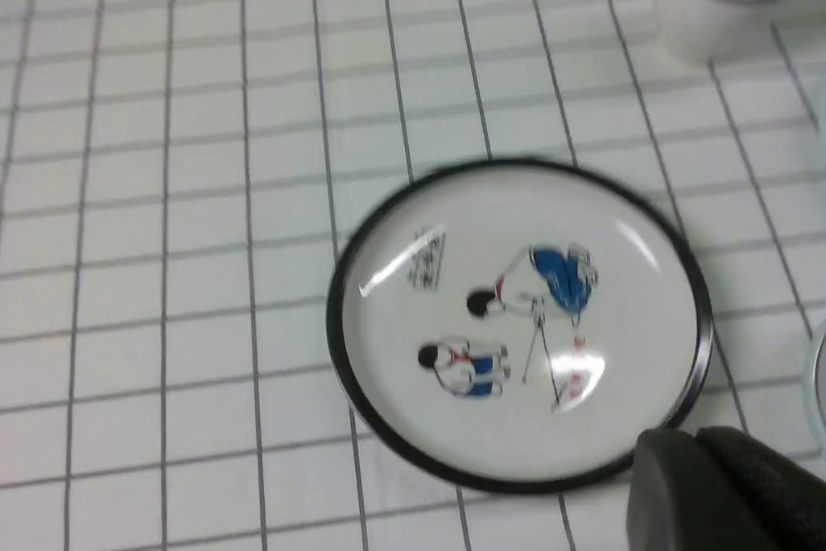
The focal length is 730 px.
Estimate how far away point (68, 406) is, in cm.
37.8
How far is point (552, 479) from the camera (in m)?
0.344
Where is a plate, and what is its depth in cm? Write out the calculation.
Position in the image: (522, 325)
Edge pixels: (327, 325), (712, 325)
Size in the image = 712 - 327 = 385 px
True size ≈ 19.5 cm
Distance = focal length · true size / size in the image = 730 · 19.5 / 385 = 37.0 cm
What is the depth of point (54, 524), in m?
0.355
